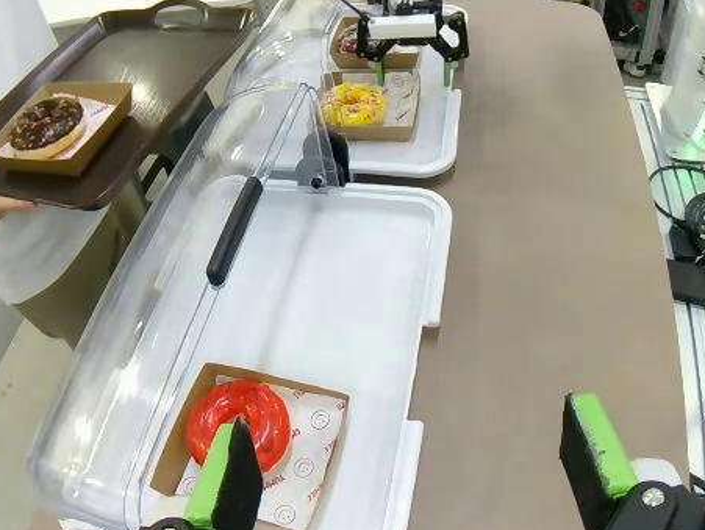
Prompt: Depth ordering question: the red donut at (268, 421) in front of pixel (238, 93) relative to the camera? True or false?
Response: True

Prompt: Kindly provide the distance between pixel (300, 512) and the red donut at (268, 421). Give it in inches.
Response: Around 3.2 in

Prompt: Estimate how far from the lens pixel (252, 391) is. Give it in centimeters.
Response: Around 48.5 cm

